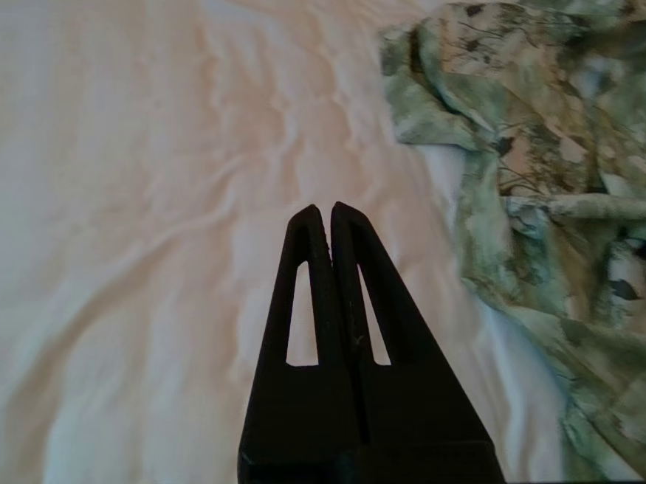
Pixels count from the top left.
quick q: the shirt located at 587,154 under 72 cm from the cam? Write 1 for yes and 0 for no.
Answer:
1
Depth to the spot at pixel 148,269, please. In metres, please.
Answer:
0.365 m
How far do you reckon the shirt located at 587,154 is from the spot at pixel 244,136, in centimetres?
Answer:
31.9 cm
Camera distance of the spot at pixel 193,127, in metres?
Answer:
0.454 m
